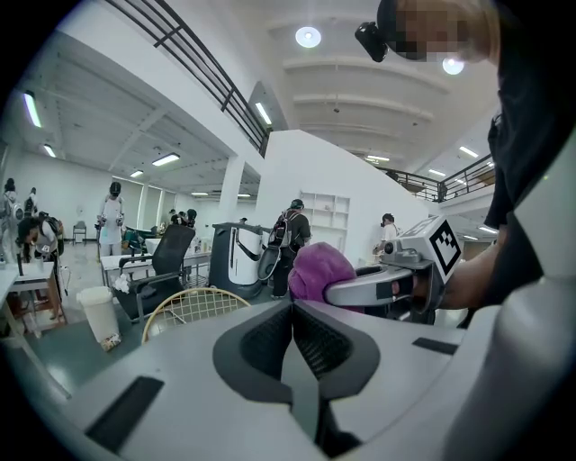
- What width must the gripper clear to close on the purple cloth in cm?
- Approximately 5 cm
- longest dimension the purple cloth
Measure in cm.
- Approximately 8 cm
- Estimate how far from the lens the purple cloth is. Measure in cm.
- Approximately 15 cm
